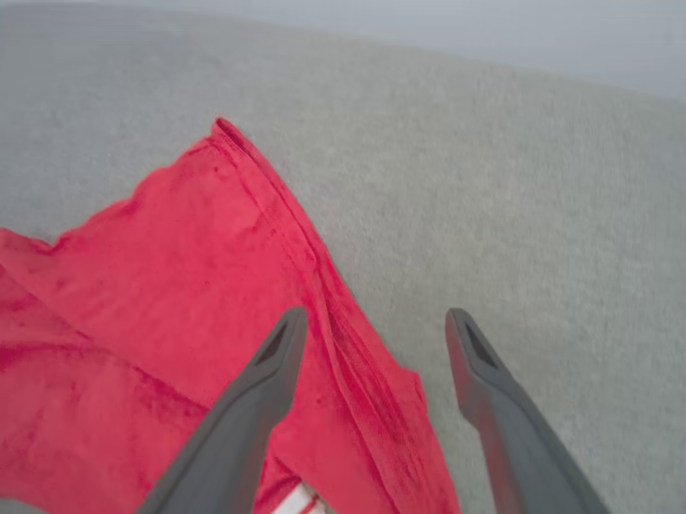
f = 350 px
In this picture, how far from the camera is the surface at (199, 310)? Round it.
~9 inches

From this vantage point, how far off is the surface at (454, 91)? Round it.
~11 inches

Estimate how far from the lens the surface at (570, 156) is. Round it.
~10 inches

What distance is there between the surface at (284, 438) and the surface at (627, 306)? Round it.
~9 inches

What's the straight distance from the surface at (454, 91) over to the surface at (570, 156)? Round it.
~4 inches

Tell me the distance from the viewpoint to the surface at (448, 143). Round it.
~10 inches

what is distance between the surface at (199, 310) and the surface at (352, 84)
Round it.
~9 inches

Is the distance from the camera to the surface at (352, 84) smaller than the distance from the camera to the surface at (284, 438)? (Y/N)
N

